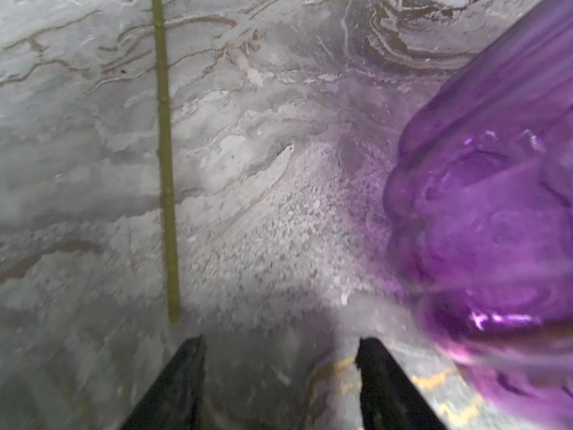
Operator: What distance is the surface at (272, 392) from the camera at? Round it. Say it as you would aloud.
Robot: four inches
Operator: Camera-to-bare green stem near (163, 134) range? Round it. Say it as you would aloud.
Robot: five inches
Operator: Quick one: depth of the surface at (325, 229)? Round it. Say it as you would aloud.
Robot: five inches
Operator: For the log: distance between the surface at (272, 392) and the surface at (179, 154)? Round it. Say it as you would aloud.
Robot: three inches
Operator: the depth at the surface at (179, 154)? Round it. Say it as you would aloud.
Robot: five inches
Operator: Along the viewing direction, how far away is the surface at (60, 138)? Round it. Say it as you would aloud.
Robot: five inches
